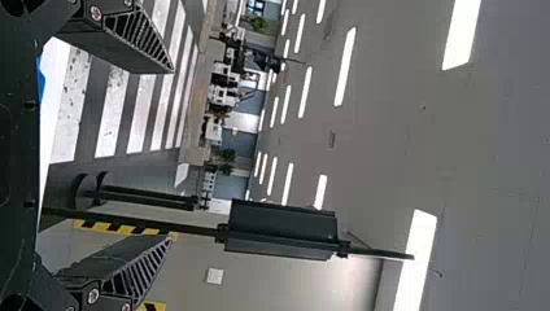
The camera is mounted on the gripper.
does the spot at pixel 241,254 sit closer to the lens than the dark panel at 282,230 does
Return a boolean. False
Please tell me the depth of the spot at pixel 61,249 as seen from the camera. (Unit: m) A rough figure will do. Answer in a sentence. Seen from the camera, the spot at pixel 61,249 lies at a depth of 2.03 metres.
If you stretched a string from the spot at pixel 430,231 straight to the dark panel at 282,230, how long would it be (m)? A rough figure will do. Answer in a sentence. Measured point to point, the spot at pixel 430,231 and the dark panel at 282,230 are 1.21 metres apart.
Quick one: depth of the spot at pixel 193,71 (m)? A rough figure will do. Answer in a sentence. Measured from the camera, the spot at pixel 193,71 is 6.33 metres away.
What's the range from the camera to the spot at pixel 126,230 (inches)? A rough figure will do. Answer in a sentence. From where the picture was taken, the spot at pixel 126,230 is about 86 inches away.
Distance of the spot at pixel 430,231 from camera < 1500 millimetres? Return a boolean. False
